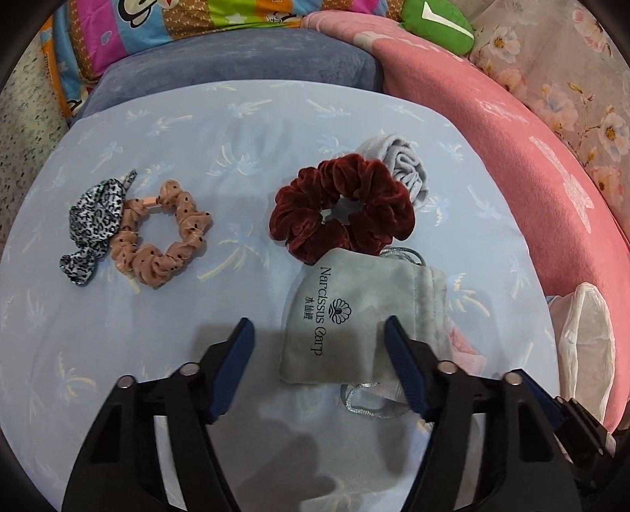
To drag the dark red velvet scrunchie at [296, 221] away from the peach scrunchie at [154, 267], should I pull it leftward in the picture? no
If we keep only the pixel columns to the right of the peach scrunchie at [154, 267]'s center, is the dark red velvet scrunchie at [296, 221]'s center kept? yes
